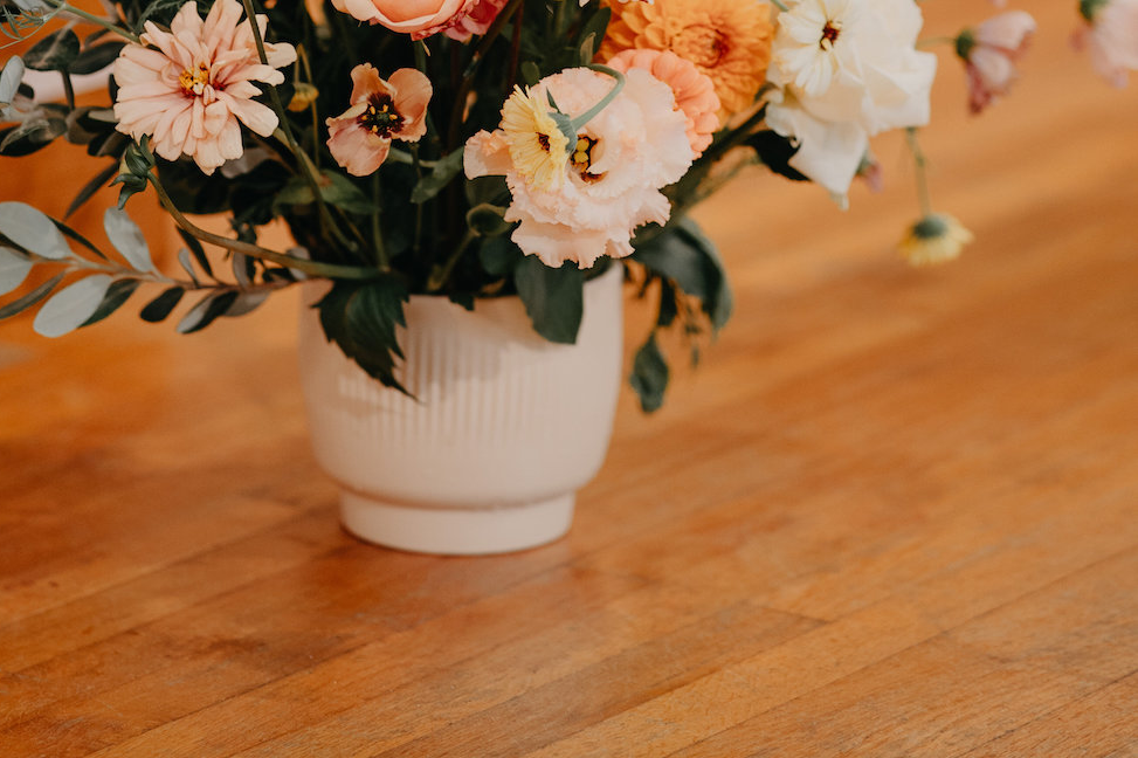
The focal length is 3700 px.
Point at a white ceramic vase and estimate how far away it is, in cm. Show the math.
Location: (468, 422)
Opposite edges: (324, 466), (620, 374)
Size in the image = sqrt((620 - 324)^2 + (466 - 374)^2) = 310 px
Real size ≈ 14.7 cm
Distance from the camera = focal length * real size / size in the image = 3700 * 14.7 / 310 = 175.5 cm
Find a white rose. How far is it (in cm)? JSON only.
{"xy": [842, 62], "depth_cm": 164.3}
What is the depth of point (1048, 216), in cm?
231.7
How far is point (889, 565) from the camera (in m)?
1.788
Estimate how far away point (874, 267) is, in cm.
223.1
